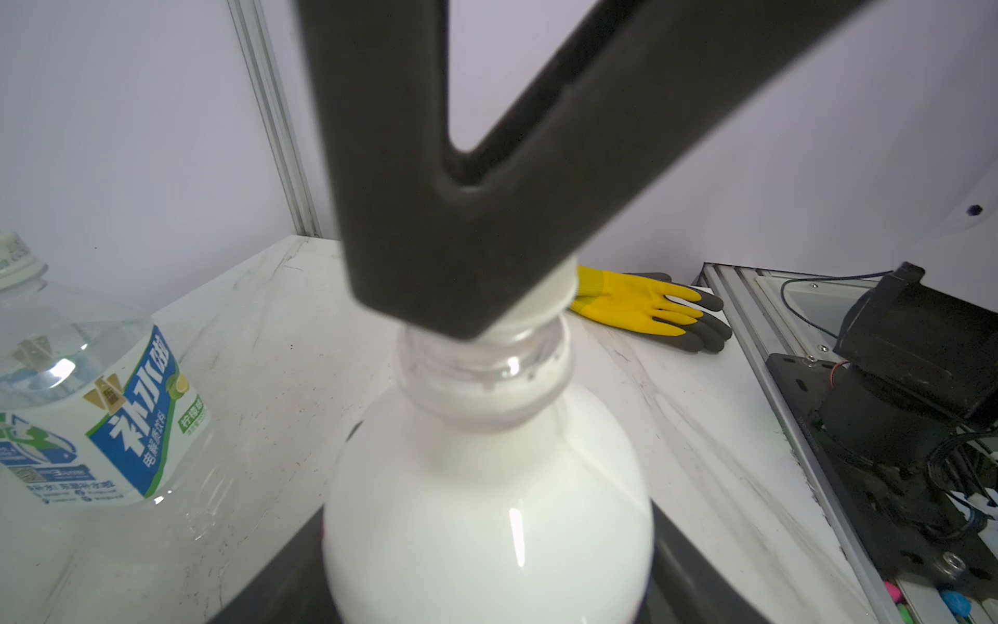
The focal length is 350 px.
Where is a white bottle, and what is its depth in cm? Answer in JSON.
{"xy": [486, 512], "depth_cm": 6.0}
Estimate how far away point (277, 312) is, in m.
0.45
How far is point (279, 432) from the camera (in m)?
0.31
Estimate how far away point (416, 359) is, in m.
0.06
